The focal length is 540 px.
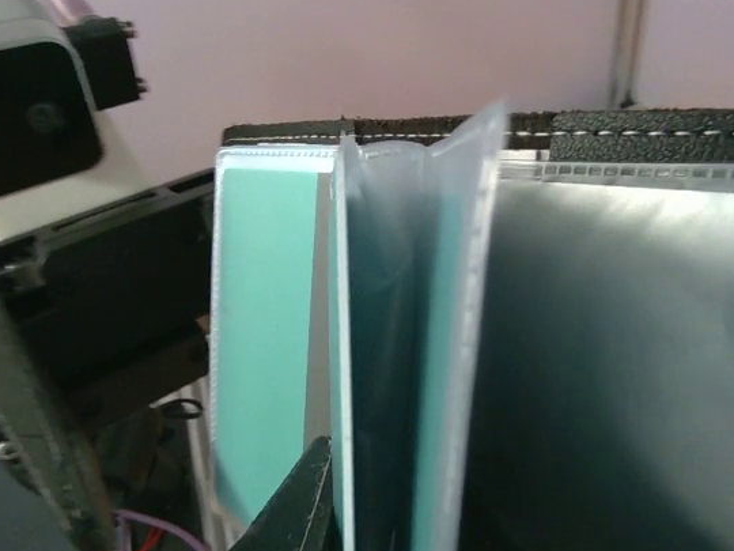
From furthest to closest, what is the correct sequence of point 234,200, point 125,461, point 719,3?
1. point 719,3
2. point 125,461
3. point 234,200

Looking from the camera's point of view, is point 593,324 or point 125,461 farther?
point 125,461

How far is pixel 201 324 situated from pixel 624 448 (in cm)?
14.4

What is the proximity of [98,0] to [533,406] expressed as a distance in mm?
581

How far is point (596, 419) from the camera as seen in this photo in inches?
3.75

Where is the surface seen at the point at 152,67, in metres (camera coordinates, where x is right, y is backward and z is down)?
(-0.230, -0.571, -0.223)

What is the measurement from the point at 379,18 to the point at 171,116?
26.6 cm

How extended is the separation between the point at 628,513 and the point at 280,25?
604 mm

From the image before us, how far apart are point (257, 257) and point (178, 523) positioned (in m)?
0.50

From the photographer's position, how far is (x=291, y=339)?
114 millimetres

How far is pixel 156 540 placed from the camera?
1.692 ft

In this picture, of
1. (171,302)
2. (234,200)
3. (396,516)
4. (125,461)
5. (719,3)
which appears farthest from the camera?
(719,3)

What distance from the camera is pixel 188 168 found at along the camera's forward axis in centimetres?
66.6

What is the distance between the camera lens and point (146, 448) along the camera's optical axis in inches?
18.53

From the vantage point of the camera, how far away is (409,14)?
0.63 meters

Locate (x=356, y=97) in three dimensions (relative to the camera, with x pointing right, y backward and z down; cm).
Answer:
(-1.3, -67.6, -22.5)

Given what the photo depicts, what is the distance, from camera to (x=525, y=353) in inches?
3.99

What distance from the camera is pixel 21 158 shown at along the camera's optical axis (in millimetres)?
138

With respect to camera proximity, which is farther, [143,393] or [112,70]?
[143,393]

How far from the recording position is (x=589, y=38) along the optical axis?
2.402ft

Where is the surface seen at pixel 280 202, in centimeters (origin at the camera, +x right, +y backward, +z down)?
(-1.8, -11.1, -1.5)

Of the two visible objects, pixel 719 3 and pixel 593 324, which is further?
pixel 719 3

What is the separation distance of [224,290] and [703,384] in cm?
9.9
